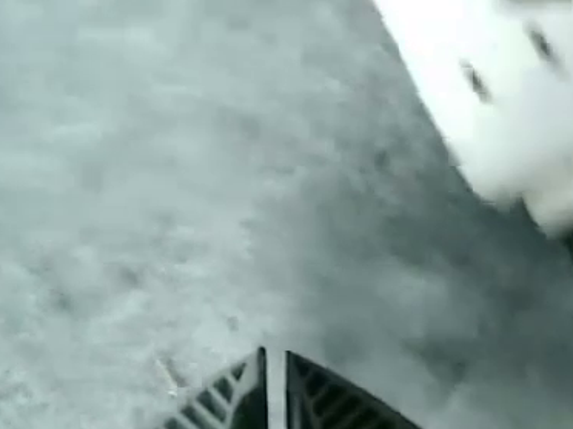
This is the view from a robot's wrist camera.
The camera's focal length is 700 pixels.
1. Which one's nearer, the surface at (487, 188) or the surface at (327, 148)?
the surface at (487, 188)
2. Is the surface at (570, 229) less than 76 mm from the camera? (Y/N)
N
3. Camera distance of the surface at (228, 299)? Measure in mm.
around 134 mm
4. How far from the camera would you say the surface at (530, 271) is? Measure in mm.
around 118 mm
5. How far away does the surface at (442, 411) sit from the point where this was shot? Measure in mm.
around 123 mm
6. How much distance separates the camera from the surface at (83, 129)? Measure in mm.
around 146 mm
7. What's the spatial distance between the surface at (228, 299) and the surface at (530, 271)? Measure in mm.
around 56 mm
